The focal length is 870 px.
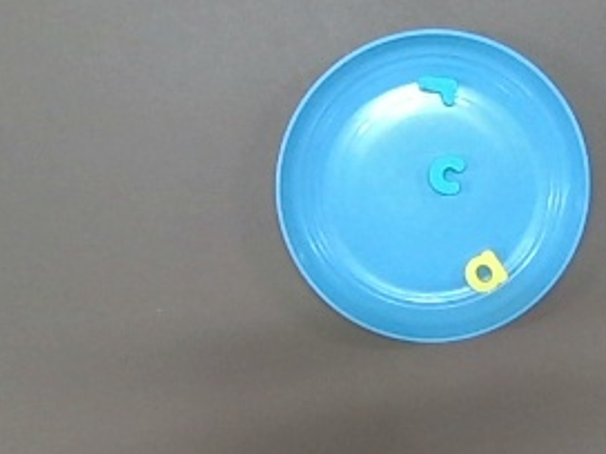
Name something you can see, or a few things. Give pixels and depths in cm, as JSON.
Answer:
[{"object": "blue plate", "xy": [330, 245], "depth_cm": 56.6}]

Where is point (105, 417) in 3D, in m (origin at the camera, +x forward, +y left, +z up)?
(0.604, 0.137, -0.133)

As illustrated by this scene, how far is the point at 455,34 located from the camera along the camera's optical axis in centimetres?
53.2

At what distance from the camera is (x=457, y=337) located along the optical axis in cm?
55.6

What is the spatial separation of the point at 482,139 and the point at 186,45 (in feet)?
0.656

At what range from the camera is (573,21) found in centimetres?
54.7

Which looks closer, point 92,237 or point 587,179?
point 587,179

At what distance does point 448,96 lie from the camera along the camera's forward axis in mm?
552

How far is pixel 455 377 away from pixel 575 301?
0.314 ft

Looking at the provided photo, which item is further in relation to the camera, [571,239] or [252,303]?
[252,303]

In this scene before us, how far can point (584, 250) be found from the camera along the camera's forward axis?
1.847 ft

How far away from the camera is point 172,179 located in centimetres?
58.0

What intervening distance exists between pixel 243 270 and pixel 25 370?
0.554 ft

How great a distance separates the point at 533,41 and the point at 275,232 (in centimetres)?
20.8

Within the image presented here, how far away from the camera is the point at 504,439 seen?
58.2cm

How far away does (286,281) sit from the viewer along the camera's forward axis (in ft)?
1.909

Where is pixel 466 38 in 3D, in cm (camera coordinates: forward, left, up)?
(53.4, -10.1, 11.5)
